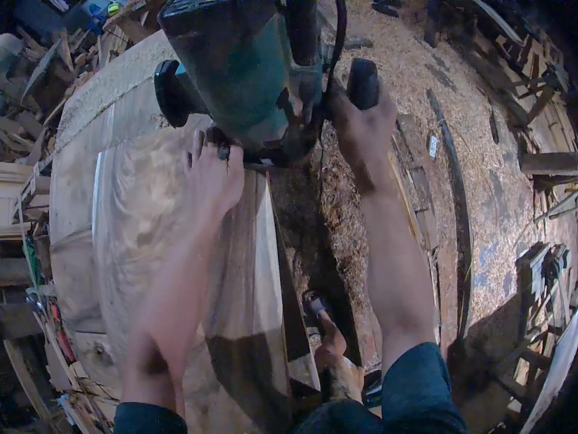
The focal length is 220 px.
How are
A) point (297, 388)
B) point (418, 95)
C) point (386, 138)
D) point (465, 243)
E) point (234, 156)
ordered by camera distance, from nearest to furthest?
point (386, 138) < point (234, 156) < point (297, 388) < point (465, 243) < point (418, 95)

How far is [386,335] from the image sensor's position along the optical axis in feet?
0.833

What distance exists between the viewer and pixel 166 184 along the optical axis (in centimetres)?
34.1

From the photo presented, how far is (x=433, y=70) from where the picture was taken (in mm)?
1238

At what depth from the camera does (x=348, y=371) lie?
0.561 m

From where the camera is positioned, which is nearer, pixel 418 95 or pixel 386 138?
pixel 386 138

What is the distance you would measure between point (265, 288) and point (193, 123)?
1.022 feet

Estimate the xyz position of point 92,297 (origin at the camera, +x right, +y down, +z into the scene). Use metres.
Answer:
(-0.483, 0.201, 0.360)

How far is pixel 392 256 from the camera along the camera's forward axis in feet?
0.822

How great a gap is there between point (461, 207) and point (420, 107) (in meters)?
0.732

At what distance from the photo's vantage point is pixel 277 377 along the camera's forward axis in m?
0.293

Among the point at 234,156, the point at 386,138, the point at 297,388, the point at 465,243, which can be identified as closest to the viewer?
the point at 386,138

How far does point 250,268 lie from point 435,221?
1.211 meters

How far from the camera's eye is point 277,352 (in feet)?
0.978

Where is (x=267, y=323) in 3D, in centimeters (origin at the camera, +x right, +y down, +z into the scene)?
(-3.0, 16.1, 30.9)

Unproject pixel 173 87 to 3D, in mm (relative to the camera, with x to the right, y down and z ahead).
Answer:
(-140, -162, 214)

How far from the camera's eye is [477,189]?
46.31 inches

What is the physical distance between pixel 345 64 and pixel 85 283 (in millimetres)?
1825

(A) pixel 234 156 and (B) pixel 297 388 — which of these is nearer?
(A) pixel 234 156

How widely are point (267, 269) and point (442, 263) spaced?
1232 mm

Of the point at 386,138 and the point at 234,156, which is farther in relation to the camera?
the point at 234,156

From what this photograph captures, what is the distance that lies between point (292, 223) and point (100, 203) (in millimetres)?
919

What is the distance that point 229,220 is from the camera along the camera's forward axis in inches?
13.13
